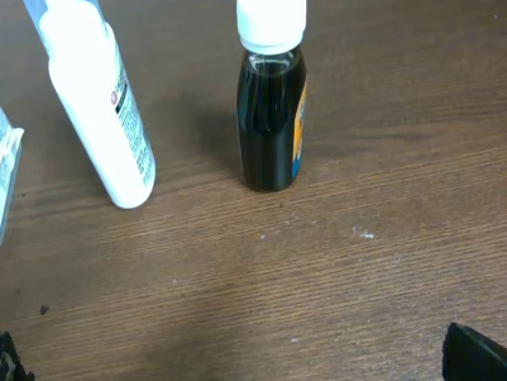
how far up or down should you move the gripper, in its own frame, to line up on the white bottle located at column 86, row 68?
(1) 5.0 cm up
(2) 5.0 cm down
(1)

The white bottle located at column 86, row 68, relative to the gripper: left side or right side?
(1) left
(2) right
(1)

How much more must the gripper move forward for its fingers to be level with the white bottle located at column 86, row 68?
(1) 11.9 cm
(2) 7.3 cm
(1)

